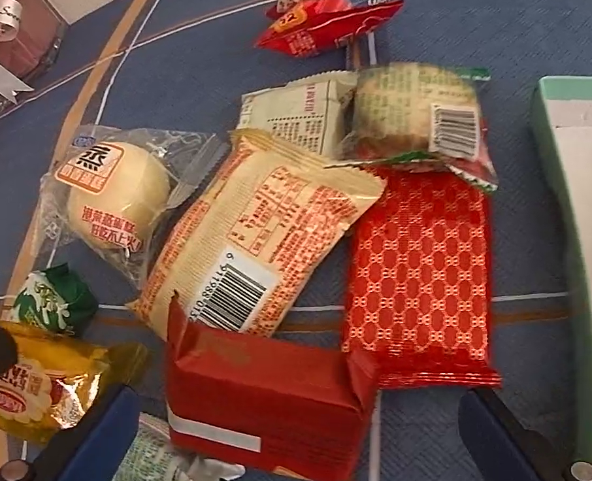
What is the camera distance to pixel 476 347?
0.12 metres

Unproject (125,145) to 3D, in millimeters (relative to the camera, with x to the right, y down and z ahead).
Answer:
(-80, -46, 173)

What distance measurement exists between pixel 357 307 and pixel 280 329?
0.113ft

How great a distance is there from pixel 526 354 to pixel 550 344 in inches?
0.41

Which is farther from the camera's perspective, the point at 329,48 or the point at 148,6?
the point at 148,6

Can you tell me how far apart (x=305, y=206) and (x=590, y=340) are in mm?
106

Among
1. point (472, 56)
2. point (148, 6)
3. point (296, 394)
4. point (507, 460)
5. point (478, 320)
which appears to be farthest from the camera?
point (148, 6)

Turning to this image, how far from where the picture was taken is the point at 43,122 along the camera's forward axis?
1.015 ft

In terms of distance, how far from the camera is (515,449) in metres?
0.07

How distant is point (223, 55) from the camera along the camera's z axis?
24.5 cm

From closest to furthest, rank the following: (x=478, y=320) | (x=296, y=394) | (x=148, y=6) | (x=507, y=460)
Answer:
1. (x=507, y=460)
2. (x=296, y=394)
3. (x=478, y=320)
4. (x=148, y=6)

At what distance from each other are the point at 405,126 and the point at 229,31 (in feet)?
0.60

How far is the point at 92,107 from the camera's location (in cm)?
27.9

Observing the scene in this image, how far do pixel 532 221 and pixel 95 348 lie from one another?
0.19m

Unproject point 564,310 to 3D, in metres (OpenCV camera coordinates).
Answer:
(0.101, 0.024, 0.125)

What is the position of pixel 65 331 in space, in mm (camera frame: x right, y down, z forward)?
(-118, 45, 177)

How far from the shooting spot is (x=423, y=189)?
15.4cm

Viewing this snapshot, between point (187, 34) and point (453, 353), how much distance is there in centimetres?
28.6

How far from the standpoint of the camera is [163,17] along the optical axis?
308 millimetres

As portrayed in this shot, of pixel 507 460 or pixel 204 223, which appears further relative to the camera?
pixel 204 223

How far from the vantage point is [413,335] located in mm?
130

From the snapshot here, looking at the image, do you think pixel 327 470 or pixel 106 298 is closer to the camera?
pixel 327 470

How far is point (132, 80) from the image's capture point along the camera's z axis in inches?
10.76
